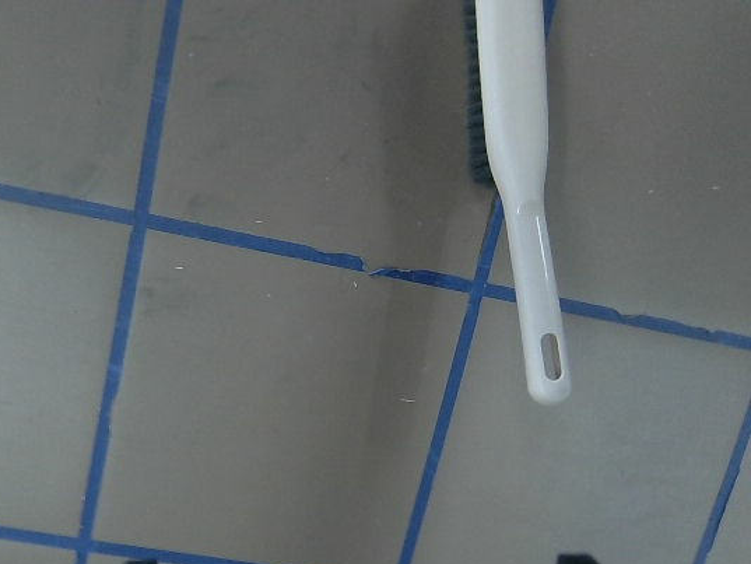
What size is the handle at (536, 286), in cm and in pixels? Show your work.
Actual span ≈ 12.4 cm
Opposite edges: (525, 204), (552, 403)
Apparent span = √((552 − 525)² + (403 − 204)²) = 201 px
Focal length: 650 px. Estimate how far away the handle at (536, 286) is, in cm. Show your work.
Distance from the camera = focal length × actual span / apparent span = 650 × 12.4 / 201 = 40.1 cm
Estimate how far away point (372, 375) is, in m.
0.47
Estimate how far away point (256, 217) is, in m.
0.44
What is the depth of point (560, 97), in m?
0.44
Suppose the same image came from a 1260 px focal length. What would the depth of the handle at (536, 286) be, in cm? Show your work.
Distance from the camera = focal length × actual span / apparent span = 1260 × 12.4 / 201 = 77.7 cm
